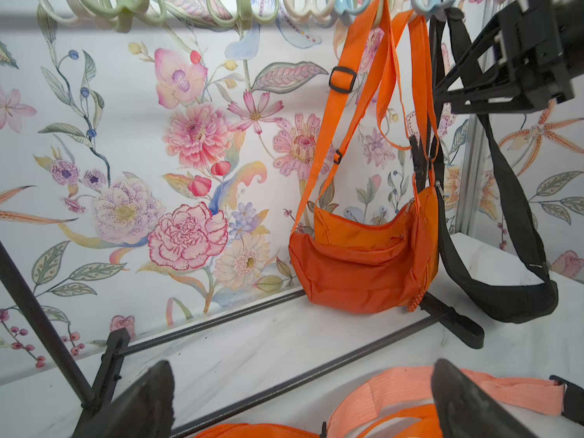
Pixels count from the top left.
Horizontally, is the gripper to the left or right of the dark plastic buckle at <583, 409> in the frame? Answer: Left
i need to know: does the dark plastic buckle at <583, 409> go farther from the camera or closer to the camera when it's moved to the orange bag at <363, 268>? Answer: Farther
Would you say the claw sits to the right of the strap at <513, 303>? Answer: No
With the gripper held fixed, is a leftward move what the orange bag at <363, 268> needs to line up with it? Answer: Yes
